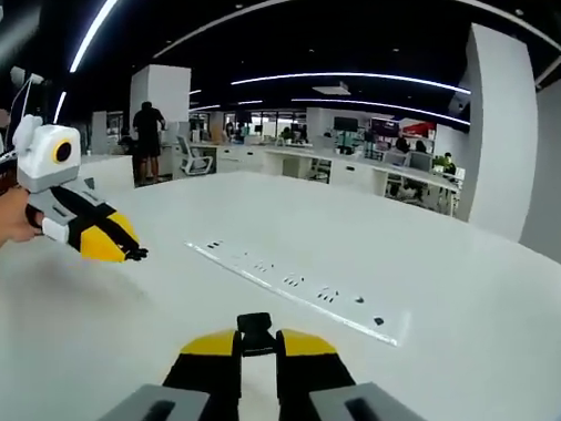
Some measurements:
The 3D distance between pixel (173,48) and pixel (340,174) comes to 3.69 m.
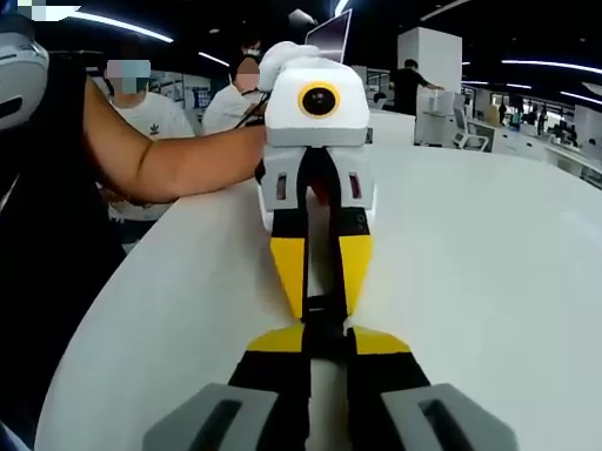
The 3D distance between pixel (497,253) and pixel (502,91) comes to 6.02 m.
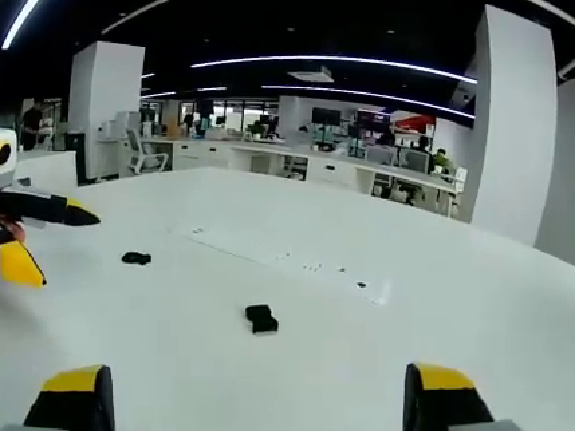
The 3D distance between pixel (339,237) and pixel (217,410) comes to 0.32 m.
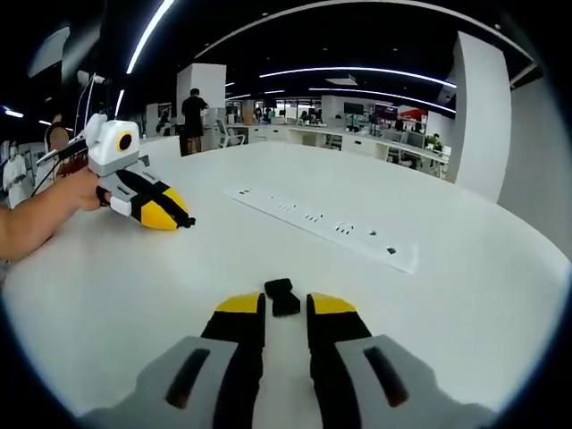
The 3D distance between pixel (290,96) and pixel (326,87) comes to 1.02 m.
